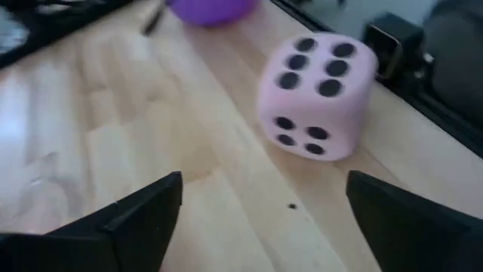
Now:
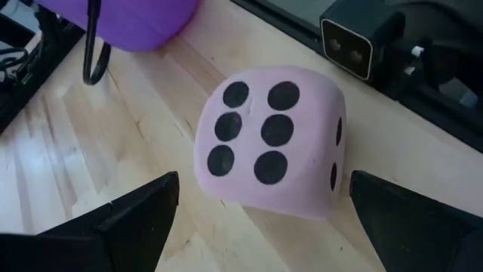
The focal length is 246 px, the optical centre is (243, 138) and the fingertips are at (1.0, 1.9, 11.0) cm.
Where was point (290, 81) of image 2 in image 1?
[350, 43]
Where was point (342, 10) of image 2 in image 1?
[383, 22]
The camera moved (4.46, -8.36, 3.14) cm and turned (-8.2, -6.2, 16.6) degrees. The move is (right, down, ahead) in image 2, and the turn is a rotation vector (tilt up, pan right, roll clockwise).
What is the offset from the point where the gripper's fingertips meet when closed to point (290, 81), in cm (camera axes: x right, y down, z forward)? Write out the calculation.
In image 1: (350, 43)
Lens distortion: small
Without the rotation = (350, 43) rotated by (8.2, 6.2, -16.6) degrees = (351, -41)
Parallax in y = -41 - 81 = -122 px
Pixels from centre = -41 - 138 = -179 px
Depth = (focal length * move down - pixels from centre * move ahead) / parallax = (246 * (-8.36) - (-179) * 3.14) / (-122) = (-2056.56 - (-562.06)) / (-122) = -1494.5 / (-122) = 12.2 cm
Right of the camera = (x - centre x) * depth / focal length = (290 - 243) * 12.2 / 246 = 2.3 cm
Down from the camera = (y - centre y) * depth / focal length = (81 - 138) * 12.2 / 246 = -2.8 cm
Offset = (right, down, depth) - fingertips = (2.3, -2.8, 12.2) - (1.0, 1.9, 11.0) = (1.3, -4.7, 1.2) cm
Between the fingers? no
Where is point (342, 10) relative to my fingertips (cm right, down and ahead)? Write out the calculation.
In image 1: (383, 22)
Lens distortion: small
Without the rotation = (383, 22) rotated by (8.2, 6.2, -16.6) degrees = (384, -81)
Parallax in y = -81 - 10 = -91 px
Pixels from centre = -81 - 138 = -219 px
Depth = (focal length * move down - pixels from centre * move ahead) / parallax = (246 * (-8.36) - (-219) * 3.14) / (-91) = (-2056.56 - (-687.66)) / (-91) = -1368.9 / (-91) = 15.0 cm
Right of the camera = (x - centre x) * depth / focal length = (342 - 243) * 15.0 / 246 = 6.0 cm
Down from the camera = (y - centre y) * depth / focal length = (10 - 138) * 15.0 / 246 = -7.8 cm
Offset = (right, down, depth) - fingertips = (6.0, -7.8, 15.0) - (1.0, 1.9, 11.0) = (5.0, -9.7, 4.0) cm
Between the fingers? no
